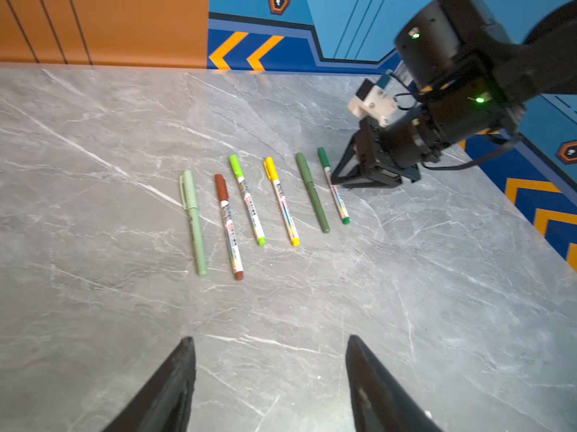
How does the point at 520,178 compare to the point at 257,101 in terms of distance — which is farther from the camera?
the point at 520,178

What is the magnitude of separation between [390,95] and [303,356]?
1.103 ft

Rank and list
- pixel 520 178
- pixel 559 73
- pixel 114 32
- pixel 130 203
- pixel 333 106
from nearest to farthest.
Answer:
pixel 559 73 → pixel 130 203 → pixel 114 32 → pixel 333 106 → pixel 520 178

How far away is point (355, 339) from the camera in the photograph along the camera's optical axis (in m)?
0.099

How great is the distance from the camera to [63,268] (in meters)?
0.225

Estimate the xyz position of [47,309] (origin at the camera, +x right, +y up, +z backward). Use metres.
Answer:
(-0.218, -0.079, -0.206)

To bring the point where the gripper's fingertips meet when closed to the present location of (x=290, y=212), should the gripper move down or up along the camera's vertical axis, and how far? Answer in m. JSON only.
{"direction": "up", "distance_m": 0.053}

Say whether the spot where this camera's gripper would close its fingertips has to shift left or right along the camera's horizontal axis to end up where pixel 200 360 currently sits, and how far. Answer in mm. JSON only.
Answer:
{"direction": "left", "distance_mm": 24}

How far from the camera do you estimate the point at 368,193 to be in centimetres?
42.2

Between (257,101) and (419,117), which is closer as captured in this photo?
(419,117)

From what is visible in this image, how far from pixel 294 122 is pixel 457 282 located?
364 mm

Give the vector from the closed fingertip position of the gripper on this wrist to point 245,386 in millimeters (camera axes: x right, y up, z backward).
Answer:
(-35, -102, -134)

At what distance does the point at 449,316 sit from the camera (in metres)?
0.346

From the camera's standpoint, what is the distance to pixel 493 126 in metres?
0.246

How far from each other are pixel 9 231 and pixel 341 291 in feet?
1.193

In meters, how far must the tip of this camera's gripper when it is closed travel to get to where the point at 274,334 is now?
0.180

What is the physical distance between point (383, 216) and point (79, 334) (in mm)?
404

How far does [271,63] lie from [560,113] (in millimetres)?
593

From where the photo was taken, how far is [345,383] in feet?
0.855

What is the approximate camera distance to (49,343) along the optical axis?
0.196 metres

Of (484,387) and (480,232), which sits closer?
(484,387)

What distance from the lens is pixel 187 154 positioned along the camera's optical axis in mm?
341

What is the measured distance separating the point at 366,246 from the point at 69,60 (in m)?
0.558

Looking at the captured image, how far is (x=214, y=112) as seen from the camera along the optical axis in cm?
40.2

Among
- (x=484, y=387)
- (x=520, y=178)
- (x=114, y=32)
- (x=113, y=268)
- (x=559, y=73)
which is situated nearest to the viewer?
(x=559, y=73)

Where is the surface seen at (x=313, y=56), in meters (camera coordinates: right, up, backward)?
(0.059, 0.363, -0.587)

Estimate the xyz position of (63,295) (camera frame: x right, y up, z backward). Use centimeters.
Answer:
(-21.1, -7.0, -21.5)
